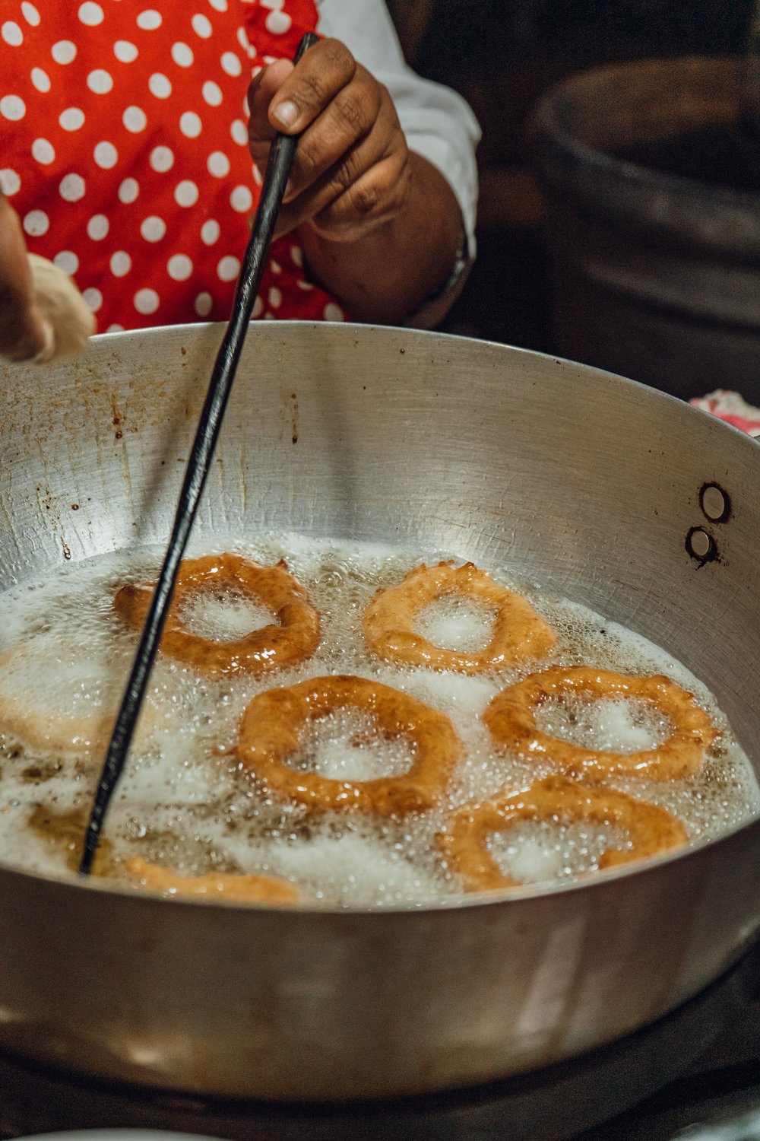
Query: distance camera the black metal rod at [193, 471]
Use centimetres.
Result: 72.7 centimetres
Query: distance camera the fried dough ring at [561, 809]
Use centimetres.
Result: 72.5 centimetres
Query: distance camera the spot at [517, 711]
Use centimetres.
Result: 78.1 centimetres
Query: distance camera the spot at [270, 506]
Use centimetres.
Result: 94.9 centimetres
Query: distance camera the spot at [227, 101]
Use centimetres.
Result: 101.5 centimetres
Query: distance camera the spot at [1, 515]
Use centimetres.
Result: 89.4 centimetres
